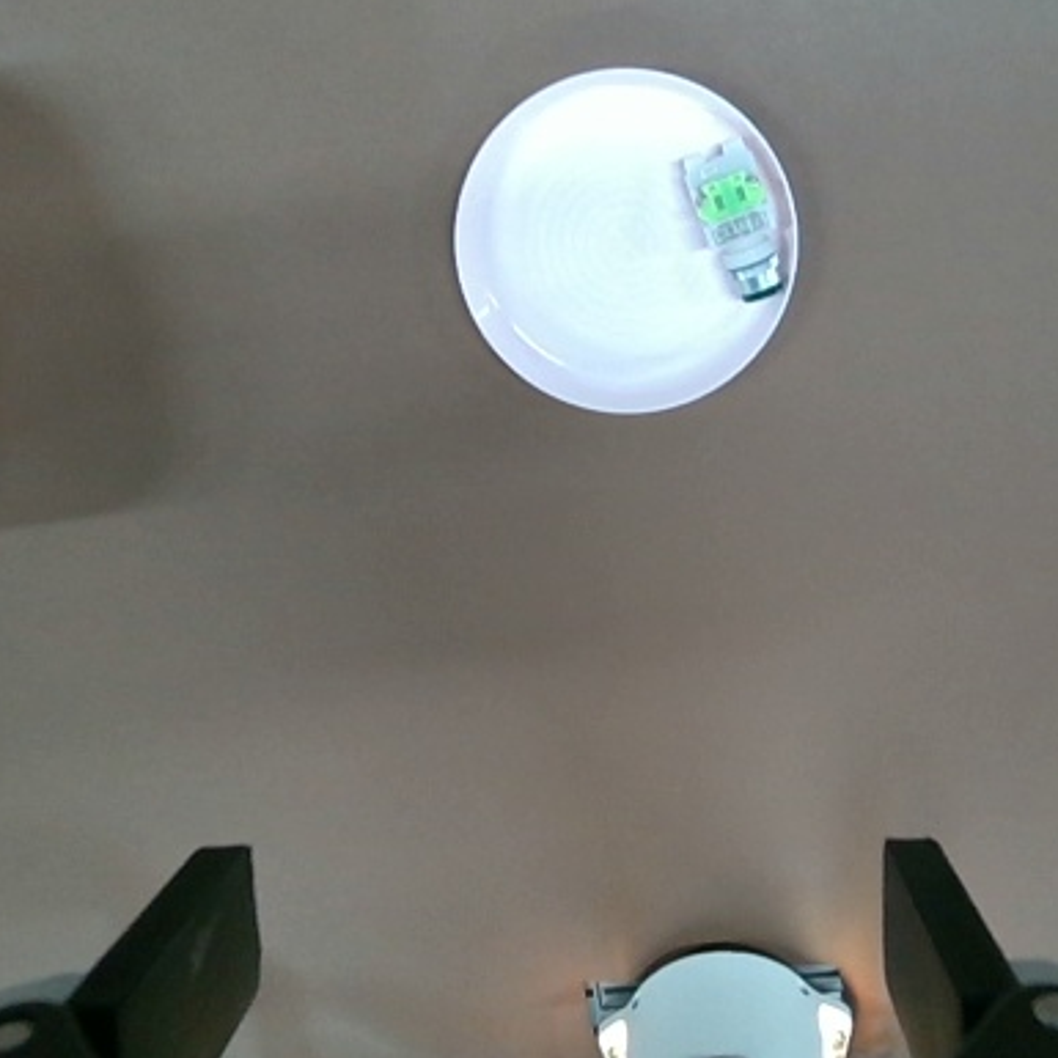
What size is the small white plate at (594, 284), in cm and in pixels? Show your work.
Physical size ≈ 18.2 cm
Edge pixels: (473, 164), (778, 317)
Apparent size = √((778 - 473)² + (317 - 164)²) = 341 px
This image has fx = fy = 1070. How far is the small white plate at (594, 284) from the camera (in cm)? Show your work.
Depth = focal length × physical size / apparent size = 1070 × 18.2 / 341 = 57.1 cm
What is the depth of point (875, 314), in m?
0.60
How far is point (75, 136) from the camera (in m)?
0.57
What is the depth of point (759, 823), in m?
0.73
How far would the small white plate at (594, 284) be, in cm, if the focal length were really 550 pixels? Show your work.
Depth = focal length × physical size / apparent size = 550 × 18.2 / 341 = 29.4 cm
